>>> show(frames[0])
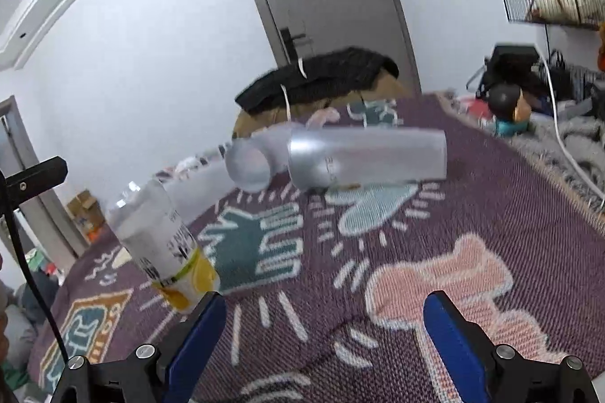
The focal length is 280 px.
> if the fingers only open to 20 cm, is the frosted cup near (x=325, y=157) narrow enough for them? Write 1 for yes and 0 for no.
1
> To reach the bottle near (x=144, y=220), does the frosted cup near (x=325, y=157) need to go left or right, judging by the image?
Left
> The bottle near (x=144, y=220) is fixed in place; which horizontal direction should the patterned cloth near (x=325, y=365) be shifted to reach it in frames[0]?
Left
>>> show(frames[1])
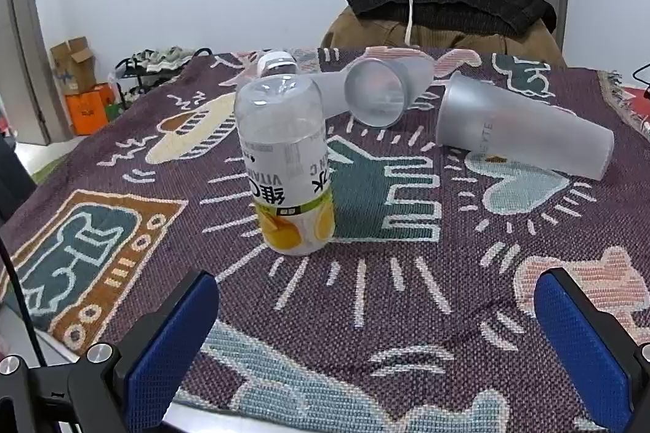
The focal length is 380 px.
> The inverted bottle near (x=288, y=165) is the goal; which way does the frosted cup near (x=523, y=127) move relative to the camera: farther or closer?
Closer
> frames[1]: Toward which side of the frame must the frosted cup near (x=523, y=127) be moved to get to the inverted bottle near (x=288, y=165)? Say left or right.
Left
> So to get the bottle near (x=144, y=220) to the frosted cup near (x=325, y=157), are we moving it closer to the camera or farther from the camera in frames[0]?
Farther
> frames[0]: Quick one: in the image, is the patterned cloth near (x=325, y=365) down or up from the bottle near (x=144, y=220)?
Down
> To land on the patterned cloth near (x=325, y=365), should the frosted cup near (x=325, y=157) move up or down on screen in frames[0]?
Down
